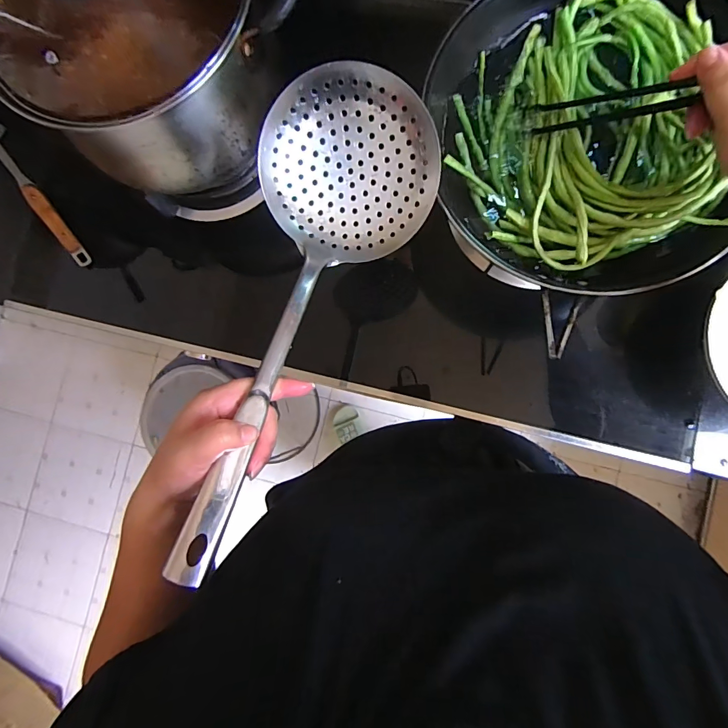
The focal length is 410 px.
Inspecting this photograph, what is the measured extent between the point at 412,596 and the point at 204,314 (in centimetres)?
186.0

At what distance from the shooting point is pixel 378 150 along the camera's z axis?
1.167ft

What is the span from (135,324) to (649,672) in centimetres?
186.3

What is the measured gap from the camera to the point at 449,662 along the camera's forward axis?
18.2 centimetres

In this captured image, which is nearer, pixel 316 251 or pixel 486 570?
pixel 486 570

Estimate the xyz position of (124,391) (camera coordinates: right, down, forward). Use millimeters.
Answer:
(-826, 95, 1421)

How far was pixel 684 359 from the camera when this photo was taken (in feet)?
1.60

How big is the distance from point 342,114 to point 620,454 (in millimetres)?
472

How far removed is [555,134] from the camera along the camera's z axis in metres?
0.41

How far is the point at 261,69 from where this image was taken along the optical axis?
16.03 inches

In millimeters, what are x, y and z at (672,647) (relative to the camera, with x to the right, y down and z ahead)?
(130, 119, 173)

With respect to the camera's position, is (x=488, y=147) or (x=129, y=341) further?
(x=129, y=341)

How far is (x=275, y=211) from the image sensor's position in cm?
35.5

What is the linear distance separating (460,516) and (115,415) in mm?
1522

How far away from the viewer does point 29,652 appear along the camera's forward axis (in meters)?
1.45

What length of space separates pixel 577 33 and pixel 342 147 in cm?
27.4

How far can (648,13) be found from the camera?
0.39 meters

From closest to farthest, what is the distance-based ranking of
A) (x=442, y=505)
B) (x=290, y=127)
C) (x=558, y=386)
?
(x=442, y=505) < (x=290, y=127) < (x=558, y=386)

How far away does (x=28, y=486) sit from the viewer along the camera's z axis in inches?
56.81

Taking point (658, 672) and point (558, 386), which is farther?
point (558, 386)

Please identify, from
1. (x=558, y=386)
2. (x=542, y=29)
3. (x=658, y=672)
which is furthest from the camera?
(x=558, y=386)

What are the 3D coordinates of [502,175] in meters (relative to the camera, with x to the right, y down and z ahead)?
(0.146, -0.199, 0.434)

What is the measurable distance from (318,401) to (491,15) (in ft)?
3.54
